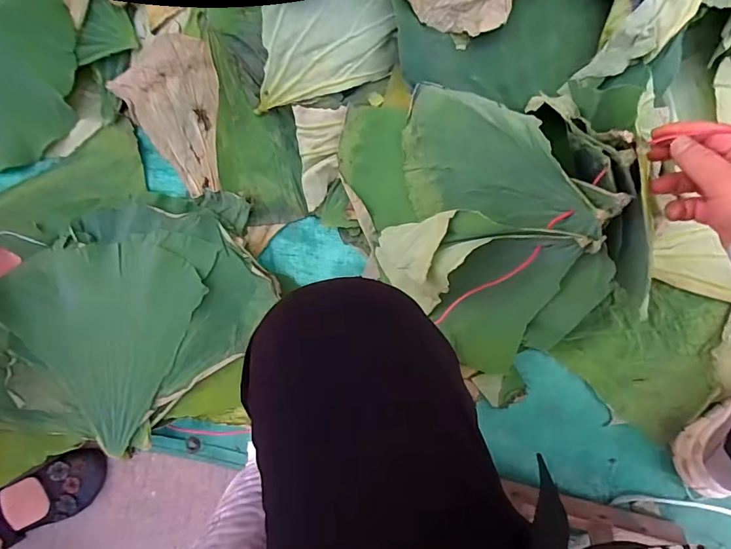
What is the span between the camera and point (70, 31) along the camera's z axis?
0.66 metres

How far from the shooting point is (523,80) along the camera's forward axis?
22.65 inches

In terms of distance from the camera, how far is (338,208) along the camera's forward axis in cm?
64.1

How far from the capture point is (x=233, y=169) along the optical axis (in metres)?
0.66

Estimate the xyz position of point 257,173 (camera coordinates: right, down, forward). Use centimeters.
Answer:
(-15.7, -14.6, 66.4)

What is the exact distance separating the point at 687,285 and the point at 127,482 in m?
0.82

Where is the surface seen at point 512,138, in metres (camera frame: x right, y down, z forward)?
(0.143, -0.133, 0.446)

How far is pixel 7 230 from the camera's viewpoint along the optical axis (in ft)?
2.24

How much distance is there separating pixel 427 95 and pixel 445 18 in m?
0.11

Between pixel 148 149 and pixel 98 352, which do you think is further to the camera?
pixel 148 149

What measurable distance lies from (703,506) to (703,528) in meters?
0.03

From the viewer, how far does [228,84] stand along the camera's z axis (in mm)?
624

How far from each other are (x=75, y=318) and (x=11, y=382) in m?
0.13

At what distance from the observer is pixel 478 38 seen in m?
0.56

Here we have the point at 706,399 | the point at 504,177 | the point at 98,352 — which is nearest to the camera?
the point at 504,177

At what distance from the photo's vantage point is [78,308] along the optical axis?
0.65 meters

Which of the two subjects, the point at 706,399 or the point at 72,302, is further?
the point at 72,302

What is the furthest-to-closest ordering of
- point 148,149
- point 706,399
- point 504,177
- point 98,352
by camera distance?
point 148,149 > point 98,352 > point 706,399 > point 504,177

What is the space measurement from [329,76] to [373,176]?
0.451 feet

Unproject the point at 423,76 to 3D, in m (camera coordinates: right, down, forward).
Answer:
(0.072, -0.246, 0.568)

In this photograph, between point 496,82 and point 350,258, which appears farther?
point 350,258

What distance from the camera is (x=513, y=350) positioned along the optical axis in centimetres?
59.4

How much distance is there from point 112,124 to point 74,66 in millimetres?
94
